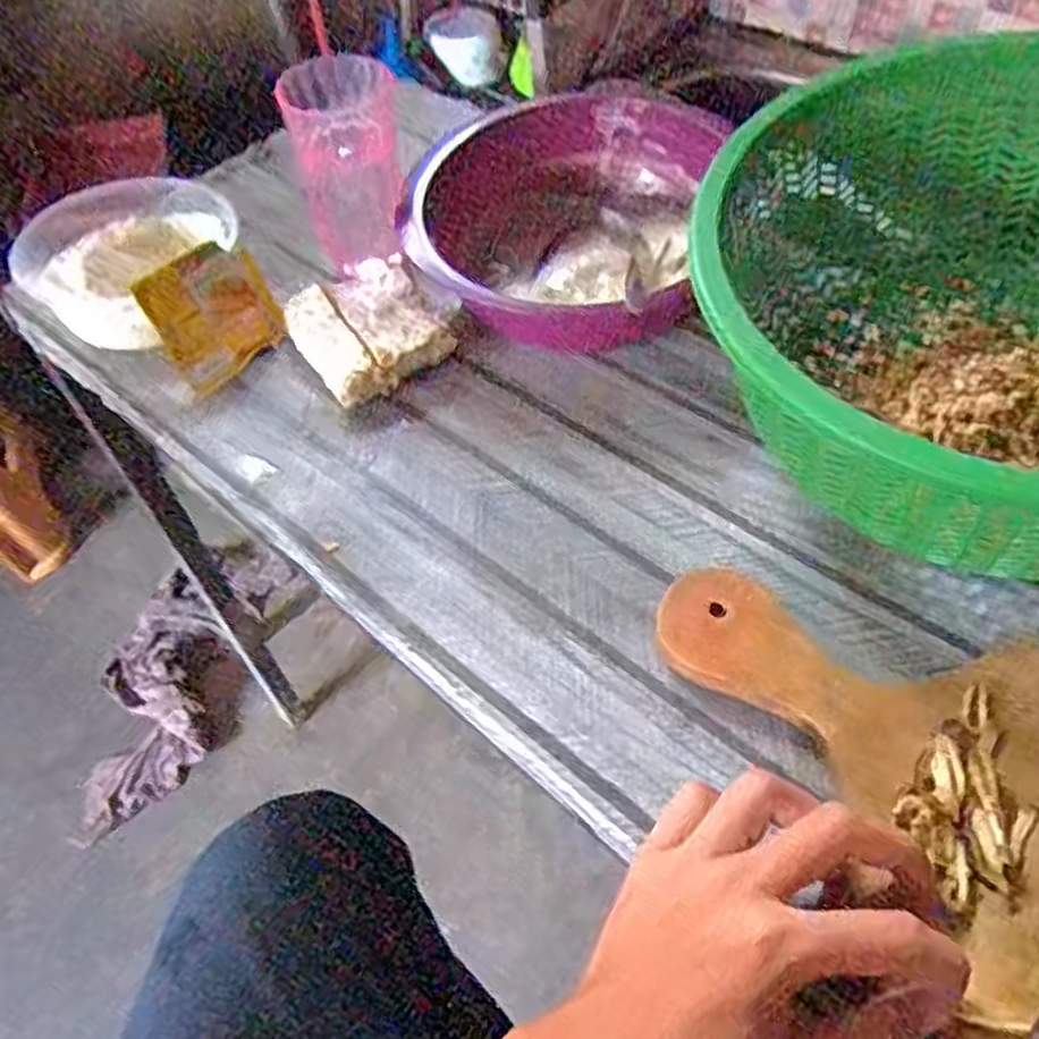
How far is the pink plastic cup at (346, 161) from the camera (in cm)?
57.4
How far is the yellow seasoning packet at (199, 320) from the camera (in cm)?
56.0
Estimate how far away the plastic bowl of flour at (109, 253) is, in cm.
60.1
